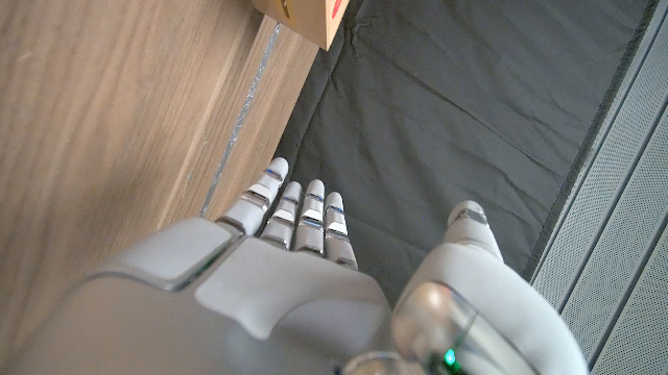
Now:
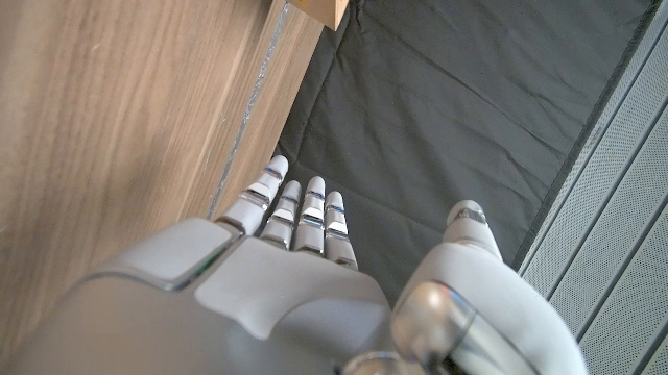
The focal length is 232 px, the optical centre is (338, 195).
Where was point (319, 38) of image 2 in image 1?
[314, 60]
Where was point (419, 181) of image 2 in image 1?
[416, 204]
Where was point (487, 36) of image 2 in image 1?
[480, 62]
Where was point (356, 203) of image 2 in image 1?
[352, 227]
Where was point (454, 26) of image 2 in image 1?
[447, 51]
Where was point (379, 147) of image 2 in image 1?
[375, 169]
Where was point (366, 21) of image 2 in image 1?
[361, 45]
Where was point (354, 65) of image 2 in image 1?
[349, 87]
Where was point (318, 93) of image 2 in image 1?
[313, 114]
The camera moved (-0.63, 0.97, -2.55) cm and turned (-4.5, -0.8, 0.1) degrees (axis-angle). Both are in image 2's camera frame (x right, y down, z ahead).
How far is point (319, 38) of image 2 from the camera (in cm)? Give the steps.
In image 1: (314, 60)
Lens distortion: small, but non-square pixels can throw off triangulation
Depth by eye ≈ 59.0 cm
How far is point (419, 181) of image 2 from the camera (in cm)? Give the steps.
In image 1: (416, 204)
Lens distortion: small
With the camera's turn undone = (416, 204) rotated by (4.5, 0.8, -0.1) degrees = (420, 186)
Shift in y = 186 - 181 = 5 px, too small to triangulate
Depth by eye ≈ 66.8 cm
